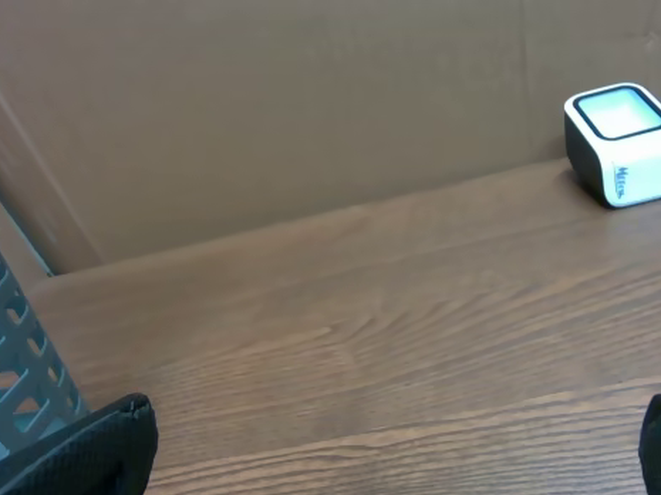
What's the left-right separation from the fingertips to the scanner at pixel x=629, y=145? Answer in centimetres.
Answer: I need to move sideways to line up with the scanner at pixel x=629, y=145, and the move is 22.8 cm right.
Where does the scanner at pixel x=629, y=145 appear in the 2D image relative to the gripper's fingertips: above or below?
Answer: The scanner at pixel x=629, y=145 appears above the gripper's fingertips in the 2D image.
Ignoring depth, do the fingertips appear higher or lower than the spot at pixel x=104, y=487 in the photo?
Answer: The fingertips are higher in the photo.
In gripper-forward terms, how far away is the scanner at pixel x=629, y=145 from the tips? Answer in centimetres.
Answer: Moving straight along its axis, the tool tip reaches the level of the scanner at pixel x=629, y=145 after 37.3 cm.
